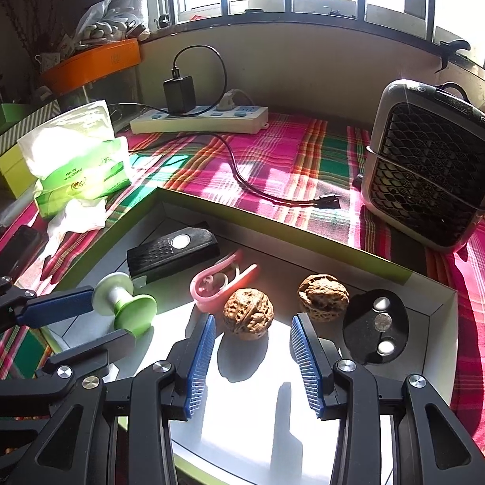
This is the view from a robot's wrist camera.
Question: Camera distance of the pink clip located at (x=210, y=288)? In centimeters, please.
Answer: 14.8 centimeters.

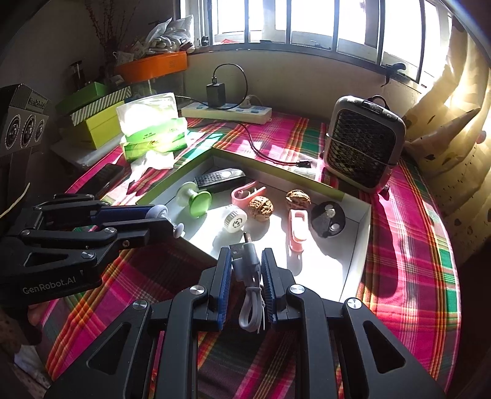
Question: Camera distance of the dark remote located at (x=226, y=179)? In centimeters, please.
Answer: 24.1 centimeters.

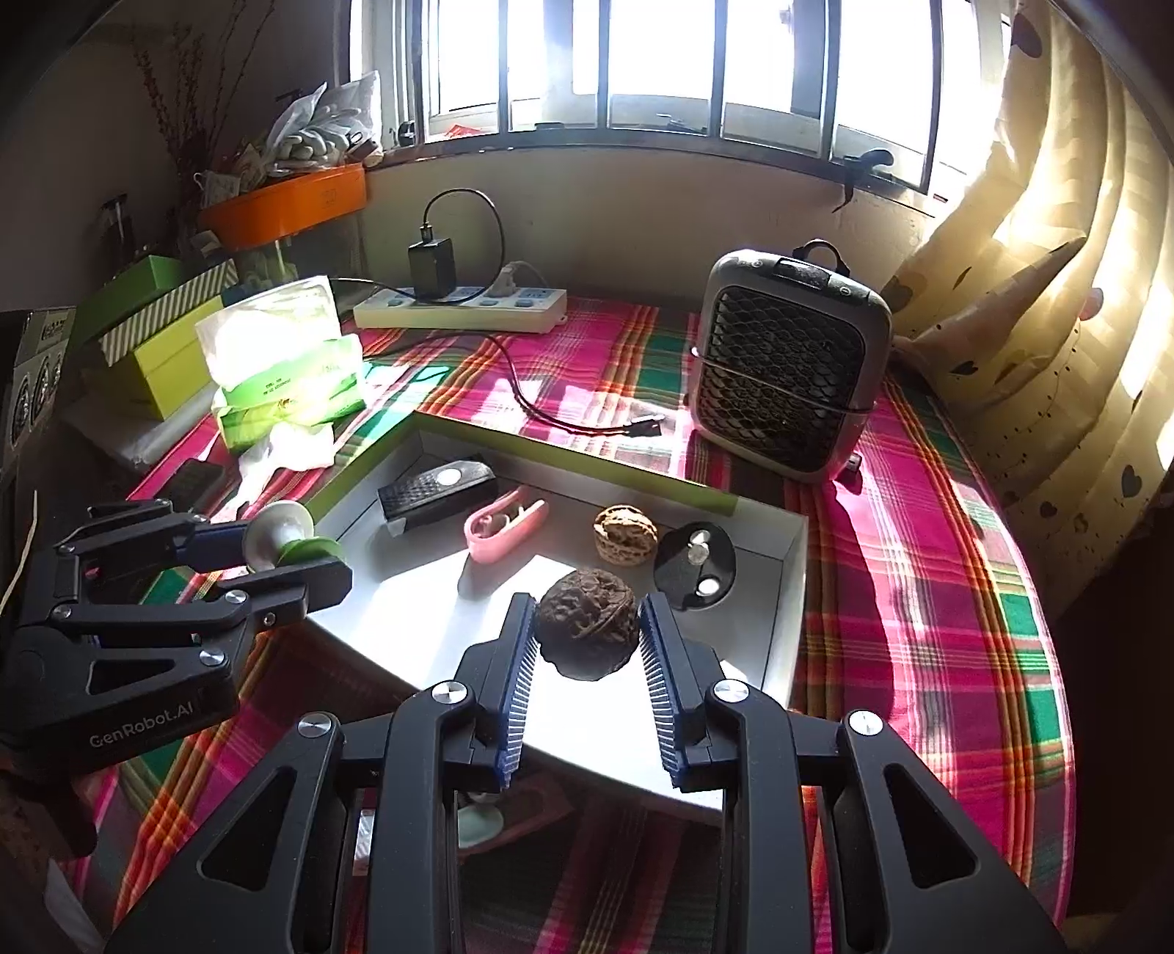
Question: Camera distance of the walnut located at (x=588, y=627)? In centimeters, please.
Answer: 10.4 centimeters.

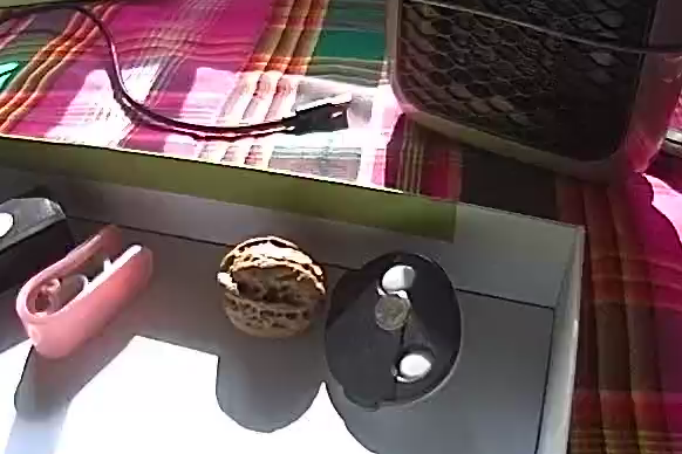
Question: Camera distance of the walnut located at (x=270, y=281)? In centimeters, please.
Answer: 20.0 centimeters.

